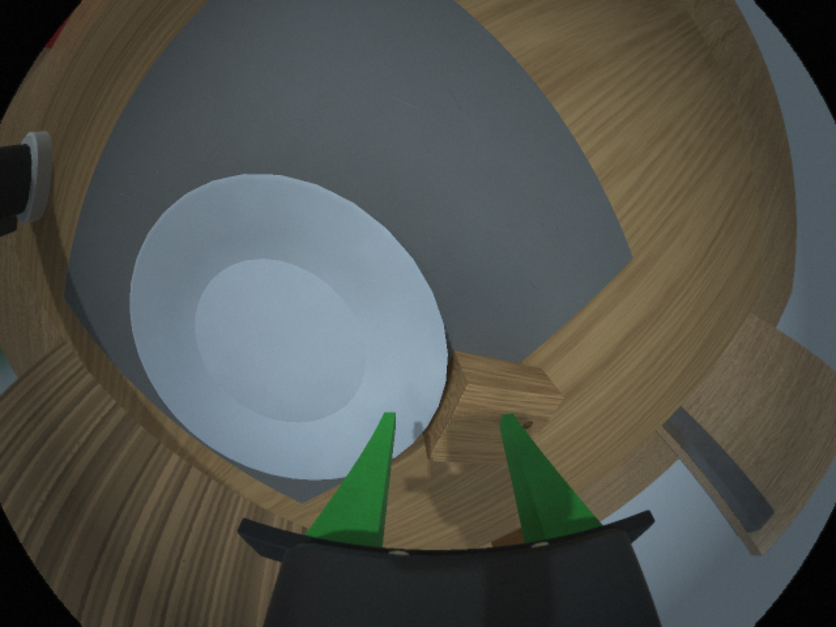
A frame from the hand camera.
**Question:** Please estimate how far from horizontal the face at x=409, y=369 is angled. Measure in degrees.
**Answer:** about 30 deg

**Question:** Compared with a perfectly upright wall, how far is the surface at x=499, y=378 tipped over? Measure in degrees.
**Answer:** about 0 deg

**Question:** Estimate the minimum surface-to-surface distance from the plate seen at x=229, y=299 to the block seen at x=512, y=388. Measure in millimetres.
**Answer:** about 6 millimetres

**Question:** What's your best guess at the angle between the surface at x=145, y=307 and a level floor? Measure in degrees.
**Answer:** about 30 deg

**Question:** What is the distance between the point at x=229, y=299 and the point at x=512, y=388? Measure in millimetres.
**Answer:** about 170 millimetres

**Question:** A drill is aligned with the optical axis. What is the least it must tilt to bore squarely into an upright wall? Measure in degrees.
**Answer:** about 66 deg

